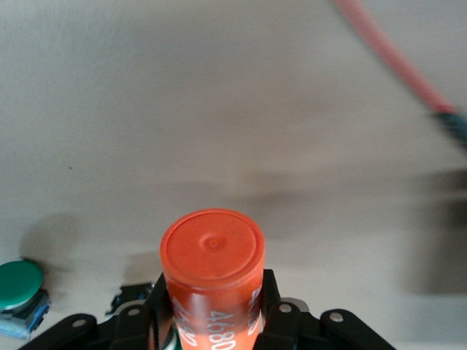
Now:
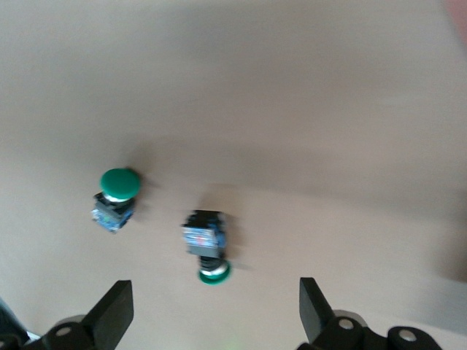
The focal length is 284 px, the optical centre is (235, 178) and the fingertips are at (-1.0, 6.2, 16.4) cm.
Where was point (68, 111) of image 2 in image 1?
out of view
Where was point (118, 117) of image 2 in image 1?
out of view
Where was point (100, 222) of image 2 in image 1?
[3, 333]
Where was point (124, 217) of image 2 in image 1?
[35, 317]
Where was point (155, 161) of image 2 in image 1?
[54, 242]
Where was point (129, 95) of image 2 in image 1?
out of view
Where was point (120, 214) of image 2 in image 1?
[25, 317]
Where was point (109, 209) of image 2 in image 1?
[9, 317]
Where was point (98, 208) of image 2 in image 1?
out of view
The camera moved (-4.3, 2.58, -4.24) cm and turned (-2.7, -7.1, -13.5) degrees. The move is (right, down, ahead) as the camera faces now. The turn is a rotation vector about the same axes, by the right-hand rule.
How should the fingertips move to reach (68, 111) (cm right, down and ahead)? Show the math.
Match in image 1: out of view, so can't triangulate
Depth by eye ≈ 28.3 cm
Right of the camera ≈ -16.8 cm
Down from the camera ≈ -6.7 cm
From the fingertips = (right, down, depth) - fingertips = (-16.8, -6.7, 28.3) - (-1.0, 6.2, 16.4) = (-15.8, -12.9, 11.9) cm
Would the fingertips close on that exact spot? no
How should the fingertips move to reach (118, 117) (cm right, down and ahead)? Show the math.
Match in image 1: out of view, so can't triangulate
Depth by eye ≈ 26.6 cm
Right of the camera = (x - centre x) · depth / focal length = (118 - 235) · 26.6 / 284 = -11.0 cm
Down from the camera = (y - centre y) · depth / focal length = (117 - 178) · 26.6 / 284 = -5.7 cm
From the fingertips = (right, down, depth) - fingertips = (-11.0, -5.7, 26.6) - (-1.0, 6.2, 16.4) = (-10.0, -11.9, 10.2) cm
Would the fingertips close on that exact spot? no
